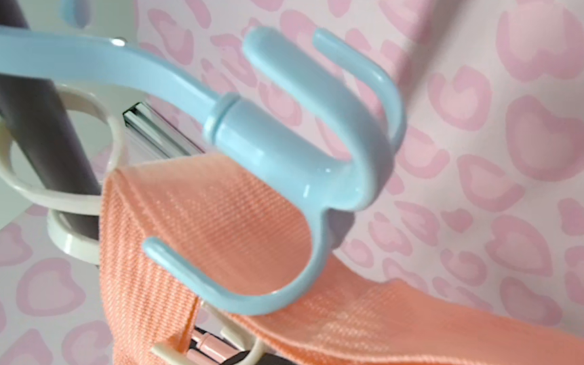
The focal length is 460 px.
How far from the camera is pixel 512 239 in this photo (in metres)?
0.40

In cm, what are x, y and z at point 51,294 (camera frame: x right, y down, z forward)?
(-35.0, 16.7, 80.0)

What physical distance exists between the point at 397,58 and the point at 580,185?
18.5cm

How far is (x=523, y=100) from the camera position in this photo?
1.082 feet

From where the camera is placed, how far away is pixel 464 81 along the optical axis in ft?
1.20

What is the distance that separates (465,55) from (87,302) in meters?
0.69

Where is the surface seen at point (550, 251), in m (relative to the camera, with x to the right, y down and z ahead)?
(0.228, 0.054, 0.362)

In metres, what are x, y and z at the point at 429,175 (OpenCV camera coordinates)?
(0.139, -0.008, 0.452)

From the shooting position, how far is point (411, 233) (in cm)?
51.9

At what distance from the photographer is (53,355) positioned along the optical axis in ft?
2.49

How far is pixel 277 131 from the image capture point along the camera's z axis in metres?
0.12

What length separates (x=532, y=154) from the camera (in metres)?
0.34

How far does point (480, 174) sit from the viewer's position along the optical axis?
15.66 inches

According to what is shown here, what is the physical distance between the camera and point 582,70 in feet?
0.93
